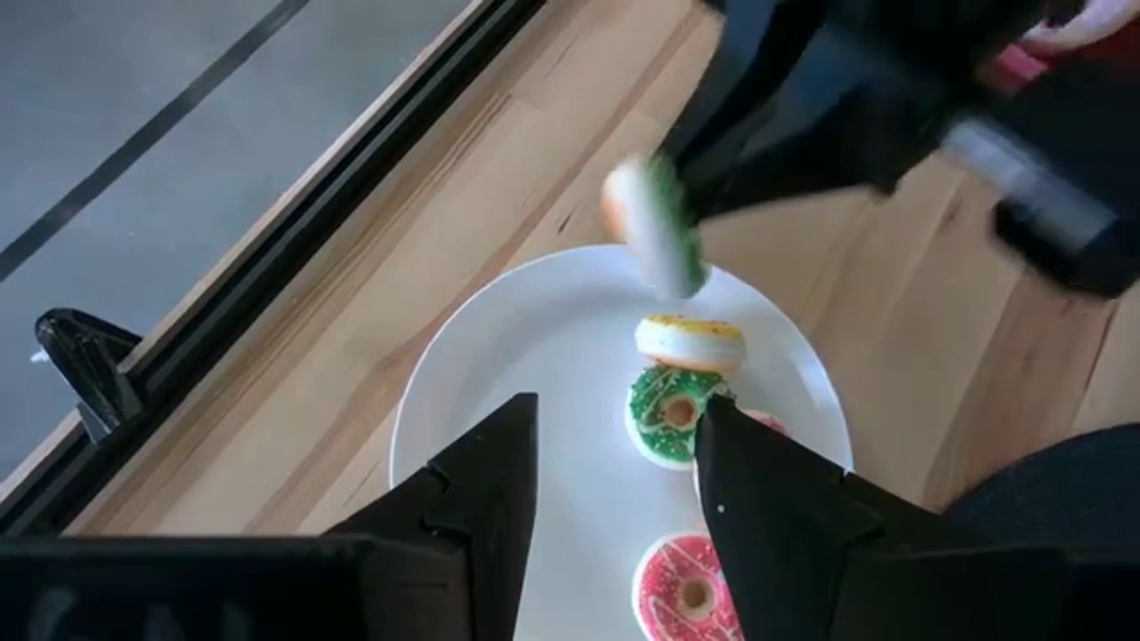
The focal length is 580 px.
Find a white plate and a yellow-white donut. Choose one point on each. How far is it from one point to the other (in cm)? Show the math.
White plate: pixel (481, 364), depth ≈ 28.8 cm
Yellow-white donut: pixel (686, 339), depth ≈ 26.0 cm
Gap in the image plane ≈ 9.7 cm
Depth gap = 28.8 − 26.0 = 2.8 cm
Total distance = √(gap in the image plane² + depth gap²) = √(9.7² + 2.8²) = 10.1 cm
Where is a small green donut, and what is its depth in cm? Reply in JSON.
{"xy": [674, 412], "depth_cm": 26.8}
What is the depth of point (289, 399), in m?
0.299
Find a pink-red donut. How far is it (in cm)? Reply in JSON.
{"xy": [681, 583], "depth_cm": 23.7}
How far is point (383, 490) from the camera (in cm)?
27.7
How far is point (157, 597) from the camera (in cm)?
3.5
